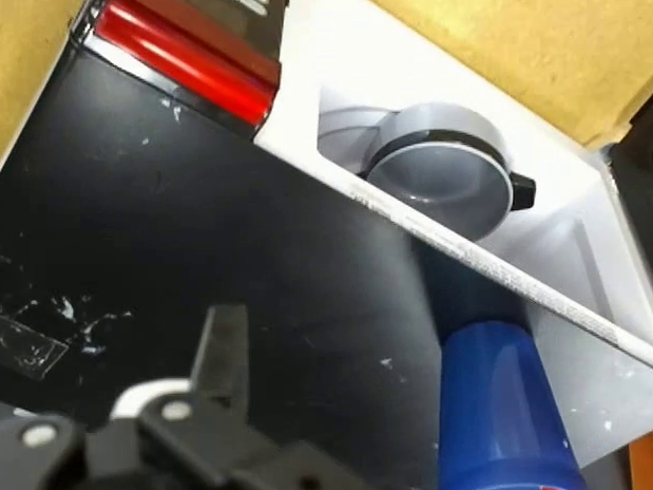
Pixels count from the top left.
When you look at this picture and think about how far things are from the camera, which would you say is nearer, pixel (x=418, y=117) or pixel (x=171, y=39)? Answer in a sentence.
It looks like pixel (x=171, y=39) is nearer.
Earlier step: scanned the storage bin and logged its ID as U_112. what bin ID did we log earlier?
The bin ID logged earlier was U_112.
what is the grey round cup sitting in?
The grey cup is in the white open box.
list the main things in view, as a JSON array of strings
["blue cup", "grey cup with black band", "white box", "shiny red object", "black surface", "black gripper", "tan cardboard-like panel"]
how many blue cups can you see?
just one
